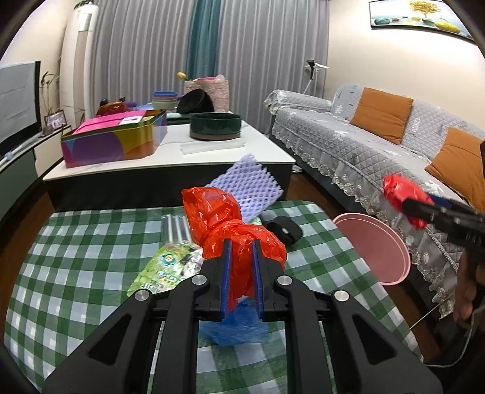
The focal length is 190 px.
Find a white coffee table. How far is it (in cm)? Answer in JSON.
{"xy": [169, 157], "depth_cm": 33.7}
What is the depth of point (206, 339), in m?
0.17
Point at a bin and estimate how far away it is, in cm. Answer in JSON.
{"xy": [375, 248], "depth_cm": 44.3}
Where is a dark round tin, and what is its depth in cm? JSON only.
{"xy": [215, 126], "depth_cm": 42.0}
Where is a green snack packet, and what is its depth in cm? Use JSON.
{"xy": [169, 266], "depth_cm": 23.5}
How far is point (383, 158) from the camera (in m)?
0.60
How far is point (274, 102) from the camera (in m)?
1.58
